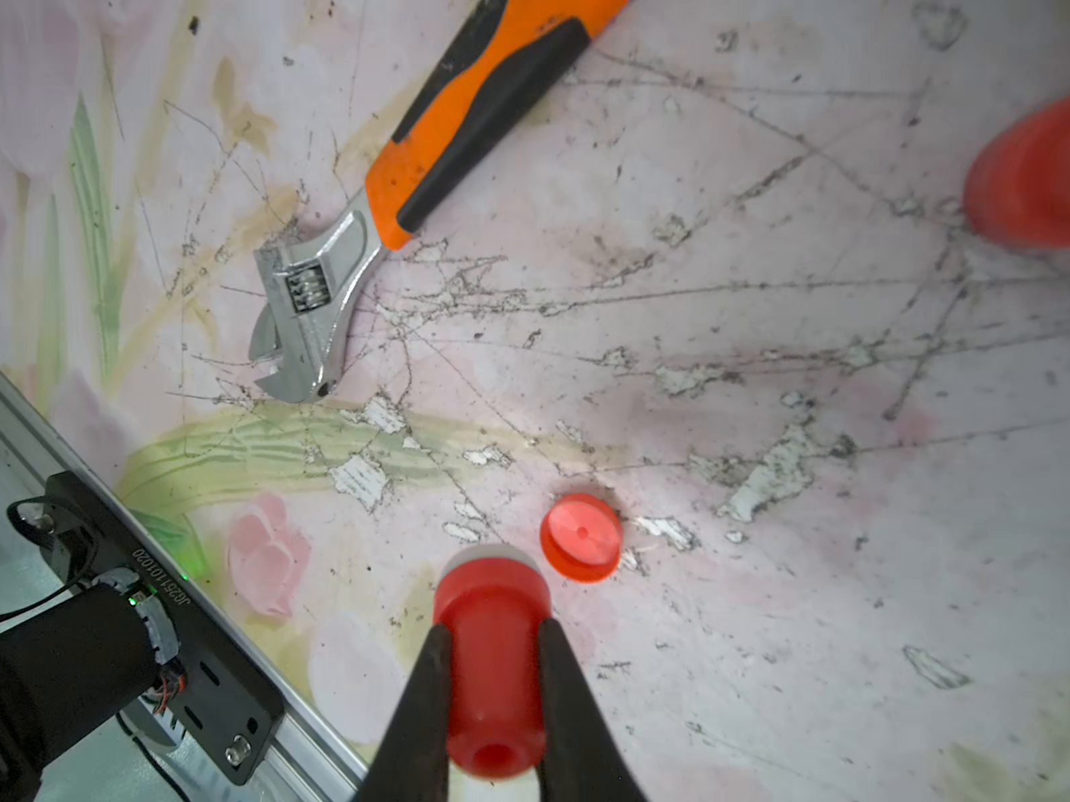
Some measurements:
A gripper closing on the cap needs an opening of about 27 millimeters.
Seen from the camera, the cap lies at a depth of 148 millimeters.
